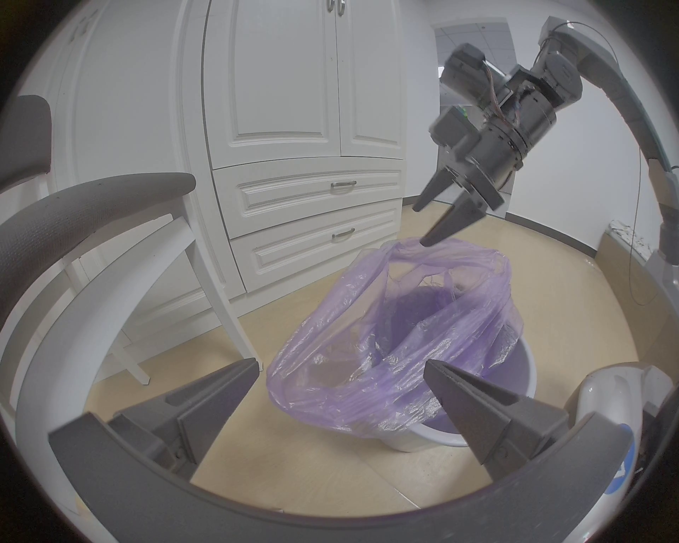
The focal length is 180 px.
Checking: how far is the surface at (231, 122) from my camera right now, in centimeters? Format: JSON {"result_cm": 31.8}
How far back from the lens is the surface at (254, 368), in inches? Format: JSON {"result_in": 3.3}
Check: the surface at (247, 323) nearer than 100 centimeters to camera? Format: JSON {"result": true}
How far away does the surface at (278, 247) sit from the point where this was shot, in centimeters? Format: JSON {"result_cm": 55.2}
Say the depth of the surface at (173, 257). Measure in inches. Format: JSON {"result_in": 6.4}
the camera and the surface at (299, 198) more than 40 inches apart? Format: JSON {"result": false}
